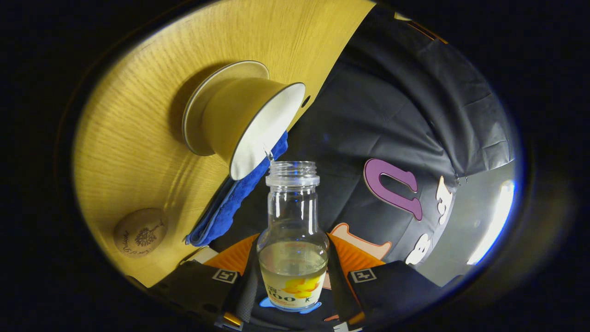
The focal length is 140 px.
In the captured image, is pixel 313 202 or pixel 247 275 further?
pixel 313 202

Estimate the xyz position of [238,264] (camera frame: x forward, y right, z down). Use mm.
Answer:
(73, -41, 72)

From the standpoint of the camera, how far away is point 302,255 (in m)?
0.088

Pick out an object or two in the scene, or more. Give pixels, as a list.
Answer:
- round coaster (140, 232)
- water bottle (292, 244)
- blue cloth (235, 203)

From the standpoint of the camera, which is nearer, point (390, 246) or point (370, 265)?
point (370, 265)

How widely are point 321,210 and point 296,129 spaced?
0.428 m

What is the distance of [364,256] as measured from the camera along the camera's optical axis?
81 mm

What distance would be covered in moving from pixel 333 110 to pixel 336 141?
0.576 ft

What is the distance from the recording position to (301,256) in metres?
0.087

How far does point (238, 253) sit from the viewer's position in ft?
0.292

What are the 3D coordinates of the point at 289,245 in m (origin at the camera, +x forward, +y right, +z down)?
(0.093, -0.005, 0.058)

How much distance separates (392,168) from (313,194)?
24.38 inches

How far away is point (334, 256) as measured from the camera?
9.0 cm

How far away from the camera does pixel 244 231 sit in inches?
17.66

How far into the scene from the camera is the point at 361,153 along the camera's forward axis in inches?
22.87

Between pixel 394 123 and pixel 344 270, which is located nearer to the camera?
pixel 344 270

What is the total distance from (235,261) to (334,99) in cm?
73.6

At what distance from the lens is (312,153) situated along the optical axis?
2.034 ft
